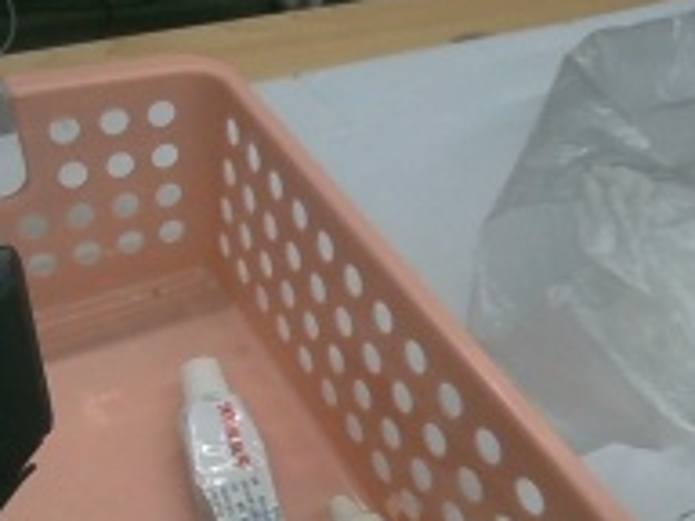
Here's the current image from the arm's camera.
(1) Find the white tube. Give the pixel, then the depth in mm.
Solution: (229, 515), 211 mm
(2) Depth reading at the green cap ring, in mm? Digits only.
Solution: not in the image
